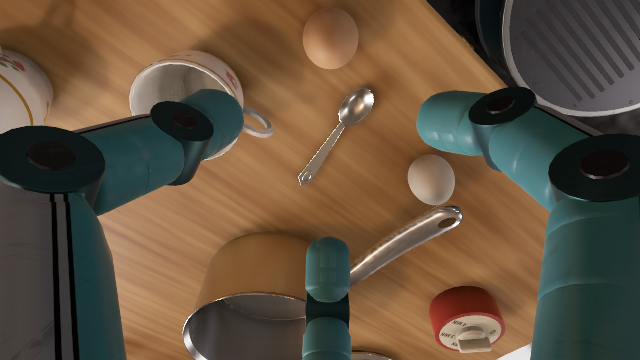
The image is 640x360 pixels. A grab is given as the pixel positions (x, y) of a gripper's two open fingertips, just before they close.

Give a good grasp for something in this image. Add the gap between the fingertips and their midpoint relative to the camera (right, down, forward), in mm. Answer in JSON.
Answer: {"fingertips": [[289, 36], [371, 36]], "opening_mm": 62, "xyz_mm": [8, -107, 288]}

